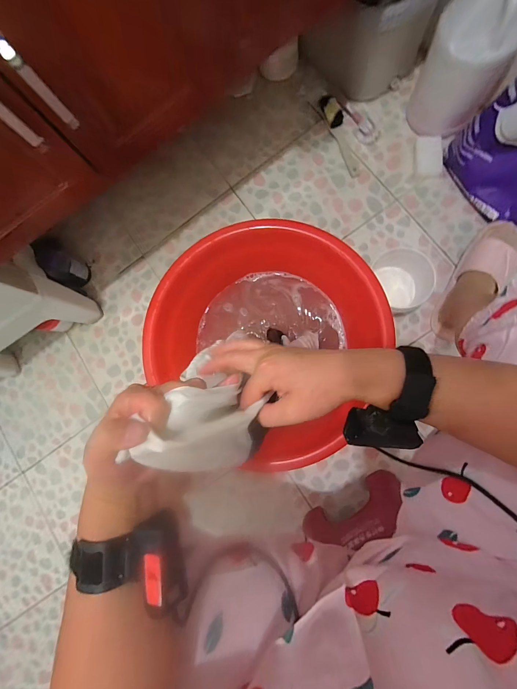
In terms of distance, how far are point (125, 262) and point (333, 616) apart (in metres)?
0.879

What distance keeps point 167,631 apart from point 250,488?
50.2 centimetres

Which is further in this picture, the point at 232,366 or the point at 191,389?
the point at 232,366

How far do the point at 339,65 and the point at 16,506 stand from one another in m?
1.477

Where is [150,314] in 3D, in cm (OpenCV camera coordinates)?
(-22.4, -6.1, 60.8)

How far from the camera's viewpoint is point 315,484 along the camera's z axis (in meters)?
0.697

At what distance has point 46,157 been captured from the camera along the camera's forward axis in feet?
1.527

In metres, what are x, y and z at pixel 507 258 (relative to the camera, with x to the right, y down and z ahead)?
(0.519, -0.179, 0.609)

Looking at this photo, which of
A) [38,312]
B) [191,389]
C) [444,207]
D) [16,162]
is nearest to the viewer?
[191,389]

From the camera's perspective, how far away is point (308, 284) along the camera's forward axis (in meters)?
0.708

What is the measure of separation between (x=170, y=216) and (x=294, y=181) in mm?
360

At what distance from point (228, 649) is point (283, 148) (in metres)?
0.993

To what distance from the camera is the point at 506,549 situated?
0.299 m

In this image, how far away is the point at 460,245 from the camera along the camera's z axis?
2.415ft

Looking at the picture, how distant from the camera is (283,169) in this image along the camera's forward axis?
0.794 metres

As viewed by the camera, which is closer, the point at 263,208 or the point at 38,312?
the point at 38,312

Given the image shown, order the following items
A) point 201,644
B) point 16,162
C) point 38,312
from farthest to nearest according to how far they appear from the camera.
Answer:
point 38,312 → point 16,162 → point 201,644

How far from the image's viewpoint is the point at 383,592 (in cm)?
26.1

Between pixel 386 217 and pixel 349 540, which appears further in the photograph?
pixel 386 217

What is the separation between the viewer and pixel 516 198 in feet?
2.146

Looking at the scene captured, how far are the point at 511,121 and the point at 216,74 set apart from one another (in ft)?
2.358

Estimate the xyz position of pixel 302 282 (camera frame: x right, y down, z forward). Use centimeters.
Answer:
(10.7, -15.2, 71.1)

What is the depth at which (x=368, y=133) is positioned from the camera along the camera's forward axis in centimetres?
75.4
